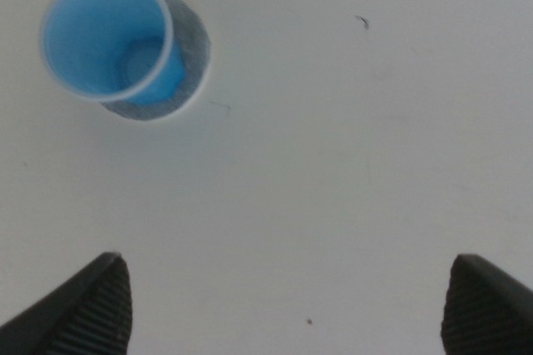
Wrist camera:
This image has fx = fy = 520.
(1) How far ahead of the fingertips, in the direction they point, is the small bright blue plastic cup at (110, 45) in cm? Tell me briefly.
Solution: Something like 23.8 centimeters.
(2) does the gripper need to shift left to line up with the small bright blue plastic cup at (110, 45)
Answer yes or no.
Solution: yes
(3) how about the small bright blue plastic cup at (110, 45), up or down from the gripper's centerline in the gripper cam? Tell me briefly.
Solution: In the picture, up.
